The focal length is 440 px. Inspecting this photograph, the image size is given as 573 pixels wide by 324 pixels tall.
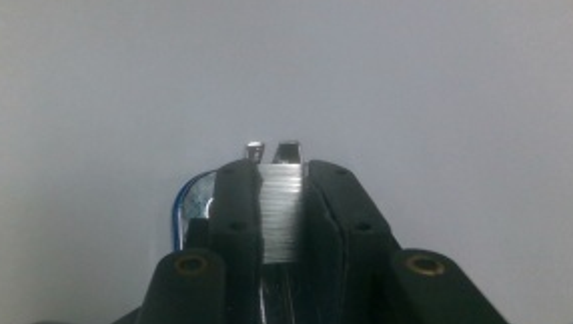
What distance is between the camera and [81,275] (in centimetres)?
13.0

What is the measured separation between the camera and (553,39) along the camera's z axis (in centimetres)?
19.7

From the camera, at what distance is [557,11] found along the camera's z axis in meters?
0.204

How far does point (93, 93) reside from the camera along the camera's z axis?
0.157 m

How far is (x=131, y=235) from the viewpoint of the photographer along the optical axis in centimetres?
13.8

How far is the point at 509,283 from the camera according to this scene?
0.490 feet

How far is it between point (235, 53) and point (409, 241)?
96mm

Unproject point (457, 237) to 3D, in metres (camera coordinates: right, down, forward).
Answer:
(0.058, 0.026, 0.154)

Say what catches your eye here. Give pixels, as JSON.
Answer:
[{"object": "stapler", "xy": [189, 203]}]

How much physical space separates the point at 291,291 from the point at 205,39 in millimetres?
117

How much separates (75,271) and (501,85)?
17.3 cm

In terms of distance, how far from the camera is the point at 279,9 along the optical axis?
7.27 inches

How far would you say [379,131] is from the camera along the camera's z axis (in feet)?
0.548

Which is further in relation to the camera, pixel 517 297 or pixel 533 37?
pixel 533 37

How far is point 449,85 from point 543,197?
0.175ft

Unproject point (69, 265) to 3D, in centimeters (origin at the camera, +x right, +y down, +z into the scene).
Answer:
(-6.9, 3.3, 13.1)

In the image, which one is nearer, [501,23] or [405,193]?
[405,193]

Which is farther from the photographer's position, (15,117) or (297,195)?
(15,117)
